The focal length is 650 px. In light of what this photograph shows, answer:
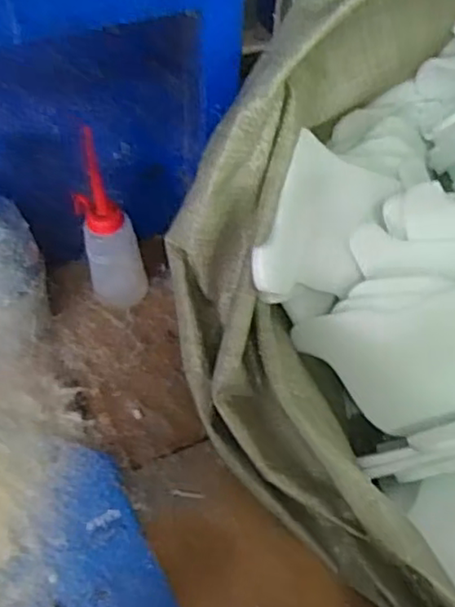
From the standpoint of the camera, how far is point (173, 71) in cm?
56.7

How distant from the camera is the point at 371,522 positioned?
0.419m

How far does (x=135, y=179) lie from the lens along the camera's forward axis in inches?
24.98

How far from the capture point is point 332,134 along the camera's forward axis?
0.636 metres

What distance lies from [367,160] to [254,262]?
0.700ft

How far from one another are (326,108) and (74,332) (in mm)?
308

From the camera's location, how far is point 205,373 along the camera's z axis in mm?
492

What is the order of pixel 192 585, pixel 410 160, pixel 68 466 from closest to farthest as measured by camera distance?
1. pixel 192 585
2. pixel 68 466
3. pixel 410 160

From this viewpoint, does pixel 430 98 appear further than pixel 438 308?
Yes

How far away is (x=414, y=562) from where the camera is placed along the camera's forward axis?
1.335 ft

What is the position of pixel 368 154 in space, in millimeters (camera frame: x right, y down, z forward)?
(132, -139, 604)

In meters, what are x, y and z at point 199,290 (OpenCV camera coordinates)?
(-0.022, -0.011, 0.504)

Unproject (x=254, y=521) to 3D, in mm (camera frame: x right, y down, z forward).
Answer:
(20, 168, 497)

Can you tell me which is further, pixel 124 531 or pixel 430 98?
pixel 430 98

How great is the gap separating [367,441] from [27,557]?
1.094 ft

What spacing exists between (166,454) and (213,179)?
232 mm

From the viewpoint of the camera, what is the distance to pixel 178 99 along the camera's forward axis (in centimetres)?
59.6

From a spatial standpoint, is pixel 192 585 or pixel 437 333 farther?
pixel 437 333

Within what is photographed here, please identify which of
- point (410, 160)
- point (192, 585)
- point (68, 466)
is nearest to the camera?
point (192, 585)

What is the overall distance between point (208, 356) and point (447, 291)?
0.676ft

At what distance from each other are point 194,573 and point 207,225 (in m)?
0.257

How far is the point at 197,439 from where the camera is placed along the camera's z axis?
548 millimetres

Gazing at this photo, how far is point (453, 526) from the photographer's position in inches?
19.93
